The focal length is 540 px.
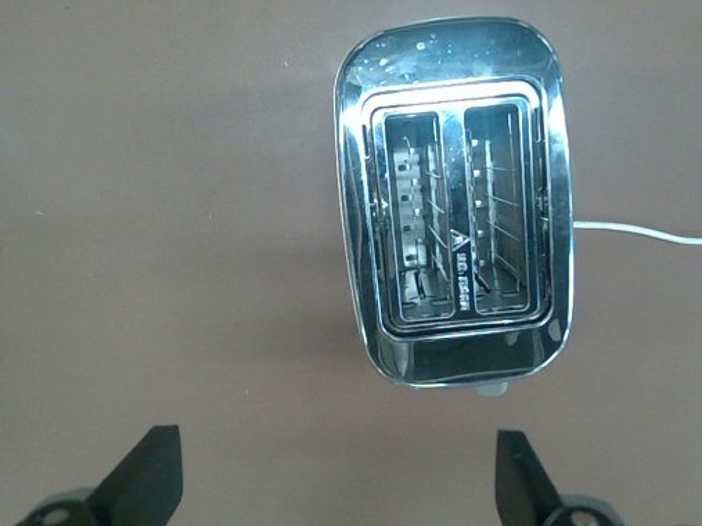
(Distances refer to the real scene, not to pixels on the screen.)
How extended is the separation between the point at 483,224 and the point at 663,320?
25.7 cm

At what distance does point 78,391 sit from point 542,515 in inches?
23.20

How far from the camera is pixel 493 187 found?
43.1 cm

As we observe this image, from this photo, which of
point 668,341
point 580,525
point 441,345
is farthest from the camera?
point 668,341

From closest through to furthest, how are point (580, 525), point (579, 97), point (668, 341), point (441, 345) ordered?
point (580, 525), point (441, 345), point (579, 97), point (668, 341)

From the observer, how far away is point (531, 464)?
12.6cm

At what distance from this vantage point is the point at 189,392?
58.7 cm

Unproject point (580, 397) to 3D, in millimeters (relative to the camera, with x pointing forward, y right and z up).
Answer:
(570, 249, -146)

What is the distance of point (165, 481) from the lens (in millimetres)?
147

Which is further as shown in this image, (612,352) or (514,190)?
(612,352)

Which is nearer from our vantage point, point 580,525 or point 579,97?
point 580,525

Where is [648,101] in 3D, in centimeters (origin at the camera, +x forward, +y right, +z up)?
(50.6, 29.4, 15.9)

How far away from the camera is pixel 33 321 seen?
1.896ft

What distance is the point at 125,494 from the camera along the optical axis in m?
0.121

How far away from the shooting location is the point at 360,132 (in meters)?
0.350

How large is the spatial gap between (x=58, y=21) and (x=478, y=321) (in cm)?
48.3

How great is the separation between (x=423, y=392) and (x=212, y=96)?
1.225 ft

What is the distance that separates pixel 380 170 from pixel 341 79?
0.212 ft

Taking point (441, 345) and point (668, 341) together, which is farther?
point (668, 341)

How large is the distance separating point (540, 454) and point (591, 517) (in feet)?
1.754

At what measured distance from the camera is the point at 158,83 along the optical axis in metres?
0.526

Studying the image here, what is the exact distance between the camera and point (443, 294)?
15.37 inches

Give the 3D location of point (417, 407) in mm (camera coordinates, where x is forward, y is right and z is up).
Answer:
(580, 72, -156)
